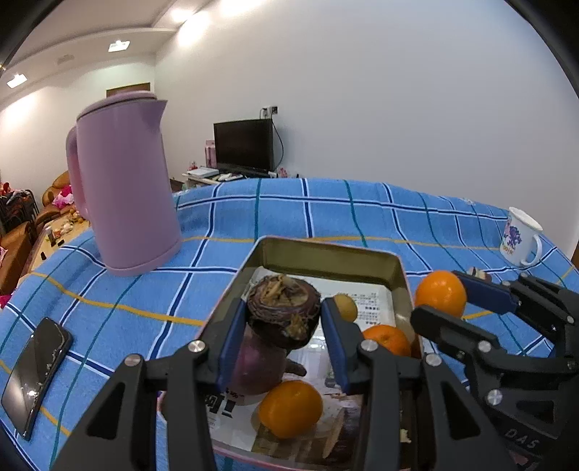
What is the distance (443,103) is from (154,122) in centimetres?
138.7

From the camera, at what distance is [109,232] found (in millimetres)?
213

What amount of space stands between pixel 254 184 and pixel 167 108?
11.753ft

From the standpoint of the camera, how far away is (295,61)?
48.60 inches

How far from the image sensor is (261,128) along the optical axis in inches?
61.56

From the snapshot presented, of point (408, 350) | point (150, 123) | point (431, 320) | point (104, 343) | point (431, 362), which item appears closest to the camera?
point (431, 362)

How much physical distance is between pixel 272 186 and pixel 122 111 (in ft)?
0.871

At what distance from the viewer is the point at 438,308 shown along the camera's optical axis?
9.8cm

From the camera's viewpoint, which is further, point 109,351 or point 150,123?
point 150,123

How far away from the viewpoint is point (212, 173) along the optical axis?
6.598 feet

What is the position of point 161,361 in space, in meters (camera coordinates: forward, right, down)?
(0.069, -0.048, 0.044)

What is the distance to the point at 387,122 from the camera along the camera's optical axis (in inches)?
42.84

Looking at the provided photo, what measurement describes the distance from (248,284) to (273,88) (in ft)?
6.022

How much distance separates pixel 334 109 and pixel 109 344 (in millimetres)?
1606

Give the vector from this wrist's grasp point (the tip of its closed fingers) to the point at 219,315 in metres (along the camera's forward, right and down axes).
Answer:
(0.023, -0.047, 0.015)

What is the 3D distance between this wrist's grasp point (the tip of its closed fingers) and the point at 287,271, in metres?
0.121

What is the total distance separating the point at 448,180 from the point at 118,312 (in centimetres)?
146.9

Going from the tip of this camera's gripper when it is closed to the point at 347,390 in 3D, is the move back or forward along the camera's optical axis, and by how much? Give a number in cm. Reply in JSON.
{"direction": "back", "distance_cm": 6.7}

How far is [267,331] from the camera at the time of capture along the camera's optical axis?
0.106 meters

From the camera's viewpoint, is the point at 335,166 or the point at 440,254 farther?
the point at 335,166

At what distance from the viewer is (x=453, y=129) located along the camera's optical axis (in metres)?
0.833

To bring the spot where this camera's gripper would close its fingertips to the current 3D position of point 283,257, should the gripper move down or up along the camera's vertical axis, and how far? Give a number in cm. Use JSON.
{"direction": "up", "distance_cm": 2.5}

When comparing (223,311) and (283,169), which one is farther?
(283,169)

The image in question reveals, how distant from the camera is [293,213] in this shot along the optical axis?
33.5cm

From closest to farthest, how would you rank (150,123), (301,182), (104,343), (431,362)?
(431,362), (104,343), (150,123), (301,182)

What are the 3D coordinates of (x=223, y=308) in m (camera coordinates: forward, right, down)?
(0.159, -0.046, 0.046)

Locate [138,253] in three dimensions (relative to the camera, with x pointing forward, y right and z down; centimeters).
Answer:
(23.9, -18.6, 0.7)
